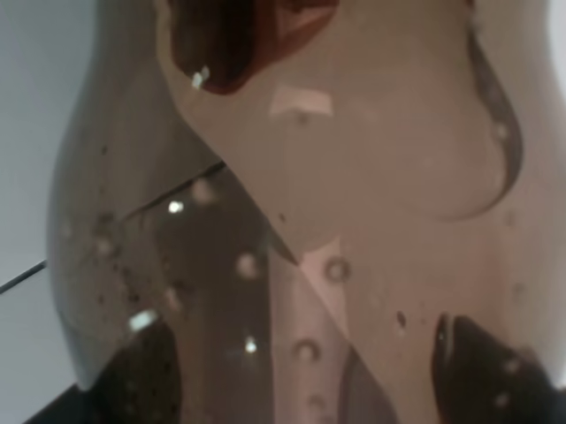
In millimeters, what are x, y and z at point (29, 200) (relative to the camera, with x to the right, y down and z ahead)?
(-213, -8, 459)

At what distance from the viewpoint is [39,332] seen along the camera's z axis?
0.449 m

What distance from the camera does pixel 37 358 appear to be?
17.57 inches

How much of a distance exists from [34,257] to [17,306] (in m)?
0.043

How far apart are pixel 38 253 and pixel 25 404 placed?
122 millimetres

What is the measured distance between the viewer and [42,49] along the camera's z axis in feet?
1.617

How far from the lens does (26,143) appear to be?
18.46 inches

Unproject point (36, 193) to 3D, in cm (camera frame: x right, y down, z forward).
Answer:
(-20.9, -1.3, 46.3)

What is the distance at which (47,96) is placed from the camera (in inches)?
19.11

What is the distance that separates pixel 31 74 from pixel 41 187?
105 mm

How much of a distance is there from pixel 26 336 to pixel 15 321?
1.5cm

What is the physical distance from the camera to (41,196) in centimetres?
46.4

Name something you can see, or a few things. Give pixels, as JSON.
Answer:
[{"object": "bottle", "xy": [354, 221]}]

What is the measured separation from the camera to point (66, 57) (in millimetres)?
500

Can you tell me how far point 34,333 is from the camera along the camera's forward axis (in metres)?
0.448
